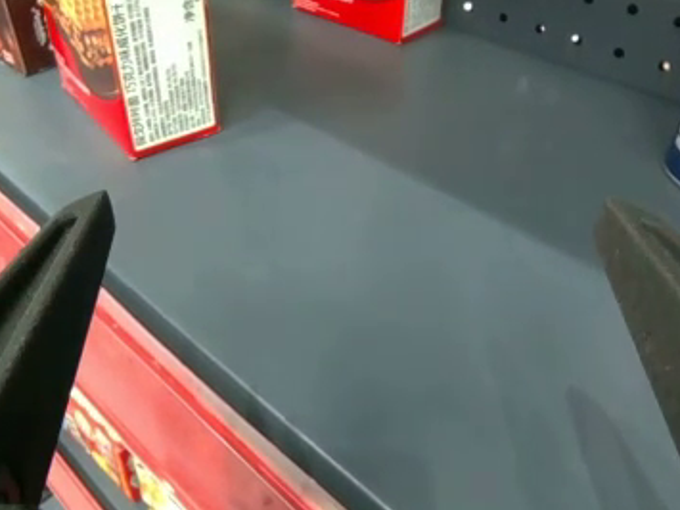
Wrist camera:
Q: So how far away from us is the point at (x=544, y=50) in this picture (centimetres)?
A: About 41.2 centimetres from the camera.
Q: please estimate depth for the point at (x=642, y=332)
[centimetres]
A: About 10.9 centimetres.
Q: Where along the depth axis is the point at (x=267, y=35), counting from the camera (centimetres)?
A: Somewhere near 43.2 centimetres.
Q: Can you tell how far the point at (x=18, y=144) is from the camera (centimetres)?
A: Roughly 31.9 centimetres.
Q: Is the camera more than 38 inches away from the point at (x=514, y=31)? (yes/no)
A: no
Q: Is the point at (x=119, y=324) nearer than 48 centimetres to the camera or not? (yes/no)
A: yes
